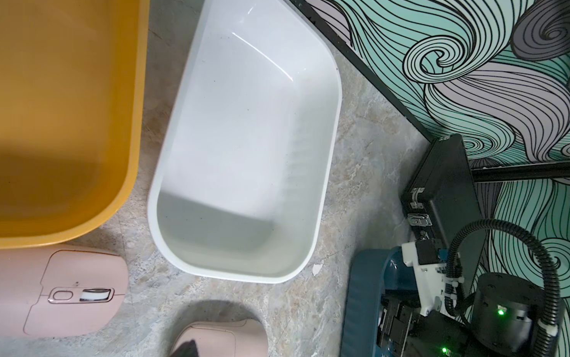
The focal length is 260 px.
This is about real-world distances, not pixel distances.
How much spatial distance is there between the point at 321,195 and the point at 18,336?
0.247m

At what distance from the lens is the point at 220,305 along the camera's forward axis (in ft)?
0.880

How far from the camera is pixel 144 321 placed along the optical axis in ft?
0.746

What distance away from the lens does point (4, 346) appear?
0.587ft

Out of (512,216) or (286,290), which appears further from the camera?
(512,216)

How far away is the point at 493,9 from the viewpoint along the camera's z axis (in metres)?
0.348

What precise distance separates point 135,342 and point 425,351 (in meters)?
0.241

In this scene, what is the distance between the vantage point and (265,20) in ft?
0.912

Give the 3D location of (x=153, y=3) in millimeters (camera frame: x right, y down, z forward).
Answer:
(-117, -146, 255)

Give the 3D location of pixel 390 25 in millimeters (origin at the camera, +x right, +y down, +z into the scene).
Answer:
(163, -216, 405)

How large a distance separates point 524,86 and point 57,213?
66.7cm

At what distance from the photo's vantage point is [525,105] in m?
0.486

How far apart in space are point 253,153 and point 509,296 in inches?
11.64

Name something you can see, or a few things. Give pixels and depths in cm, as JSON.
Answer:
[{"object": "yellow box", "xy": [127, 134], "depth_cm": 18.2}, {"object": "white box", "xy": [241, 277], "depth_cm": 21.6}]

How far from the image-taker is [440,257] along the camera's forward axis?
335mm

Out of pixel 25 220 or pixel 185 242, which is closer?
pixel 25 220

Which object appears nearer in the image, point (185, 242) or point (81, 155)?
point (81, 155)

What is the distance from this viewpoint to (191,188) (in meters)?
0.260
